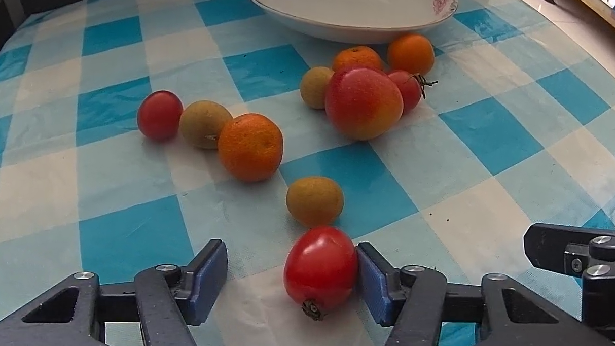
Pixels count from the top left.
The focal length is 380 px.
[INFO] required jaw opening for the small red tomato seen at [320, 267]: 0.032 meters
[INFO] nearer item, the blue checked cloth vs the small red tomato seen at [320, 267]: the small red tomato
[INFO] estimated depth of the small yellow-green fruit seen at [315, 201]: 0.167 meters
